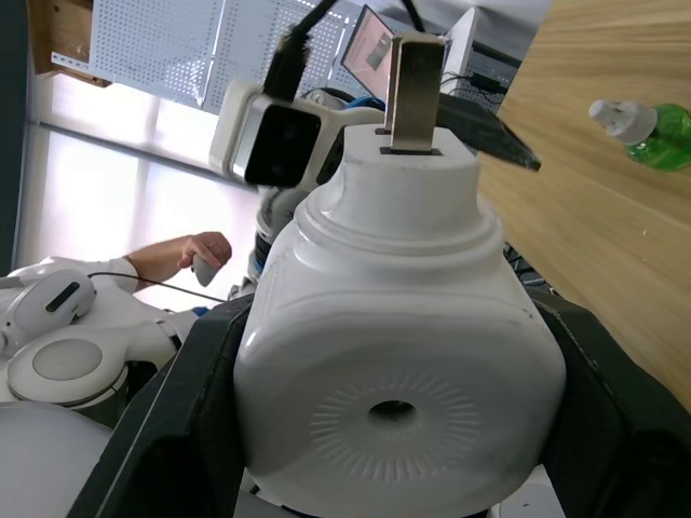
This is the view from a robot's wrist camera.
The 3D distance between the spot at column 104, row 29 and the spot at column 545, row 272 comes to 152.5 centimetres.
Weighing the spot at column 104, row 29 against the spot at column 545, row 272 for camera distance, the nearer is the spot at column 545, row 272.
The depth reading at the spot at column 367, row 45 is 115.5 centimetres.
